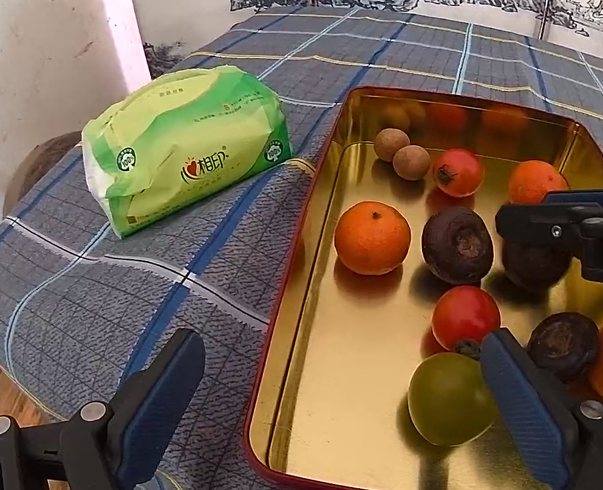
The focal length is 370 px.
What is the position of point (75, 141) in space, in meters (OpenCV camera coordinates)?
(-0.587, -0.255, 0.807)

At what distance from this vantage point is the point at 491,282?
183 mm

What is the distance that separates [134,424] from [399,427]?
4.40 inches

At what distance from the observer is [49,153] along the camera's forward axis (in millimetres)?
731

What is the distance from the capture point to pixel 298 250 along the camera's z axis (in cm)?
15.0

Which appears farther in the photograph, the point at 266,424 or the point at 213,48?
the point at 213,48

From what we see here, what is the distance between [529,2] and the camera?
532 mm

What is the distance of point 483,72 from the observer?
14.36 inches

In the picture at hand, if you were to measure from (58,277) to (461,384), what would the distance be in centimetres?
22.9

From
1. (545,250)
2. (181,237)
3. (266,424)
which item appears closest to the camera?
(266,424)

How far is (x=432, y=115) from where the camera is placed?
239 mm

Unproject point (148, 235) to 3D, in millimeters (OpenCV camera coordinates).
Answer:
(-92, -5, 212)

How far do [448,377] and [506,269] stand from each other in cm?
8.0

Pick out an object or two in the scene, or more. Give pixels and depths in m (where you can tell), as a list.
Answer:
- green tissue pack (182, 160): 0.213 m
- gold tray (297, 279)

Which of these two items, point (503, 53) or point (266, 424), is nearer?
point (266, 424)

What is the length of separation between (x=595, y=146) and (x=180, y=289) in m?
0.263

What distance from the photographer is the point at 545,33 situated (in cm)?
56.7

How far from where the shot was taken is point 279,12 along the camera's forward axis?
58.8 centimetres
